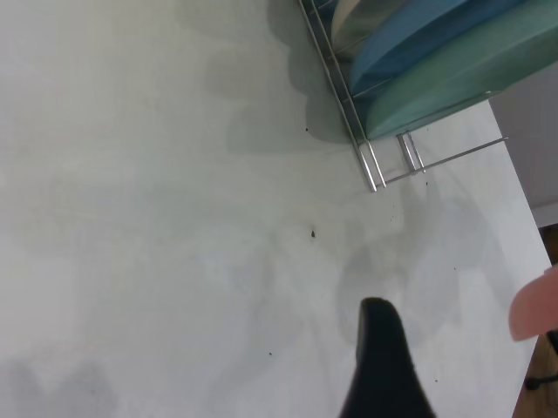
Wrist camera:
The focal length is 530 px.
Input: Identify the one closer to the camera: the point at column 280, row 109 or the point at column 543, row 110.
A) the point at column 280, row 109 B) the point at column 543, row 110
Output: A
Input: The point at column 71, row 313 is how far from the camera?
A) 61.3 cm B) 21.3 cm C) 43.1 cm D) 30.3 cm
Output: B
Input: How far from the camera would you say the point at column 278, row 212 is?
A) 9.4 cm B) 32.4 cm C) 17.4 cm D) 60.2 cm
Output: B
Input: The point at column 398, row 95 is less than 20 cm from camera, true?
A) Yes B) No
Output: B
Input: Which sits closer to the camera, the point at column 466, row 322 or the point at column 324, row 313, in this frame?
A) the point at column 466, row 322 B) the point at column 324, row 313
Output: B
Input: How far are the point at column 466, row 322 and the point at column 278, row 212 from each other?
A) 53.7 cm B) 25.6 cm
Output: B
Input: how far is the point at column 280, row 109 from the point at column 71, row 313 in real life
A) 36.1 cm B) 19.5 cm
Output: B
